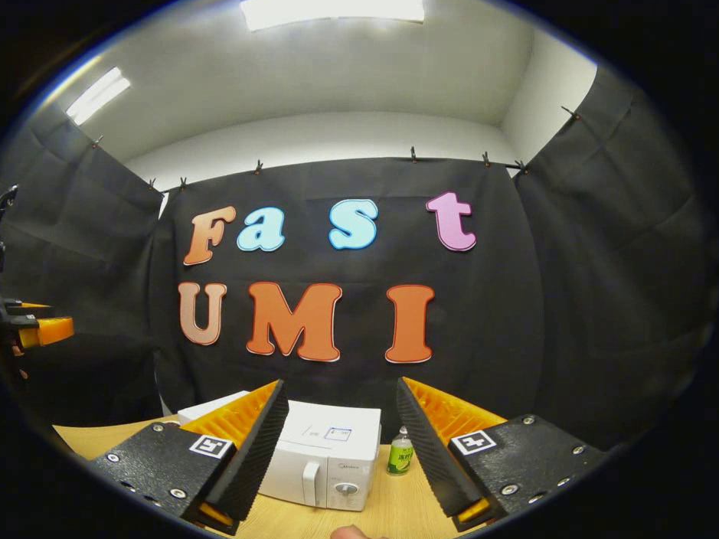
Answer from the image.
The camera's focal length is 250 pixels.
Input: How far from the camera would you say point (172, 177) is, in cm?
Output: 145.7
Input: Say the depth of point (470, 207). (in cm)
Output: 88.8
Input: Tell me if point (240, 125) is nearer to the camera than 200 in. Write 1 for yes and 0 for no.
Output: 1
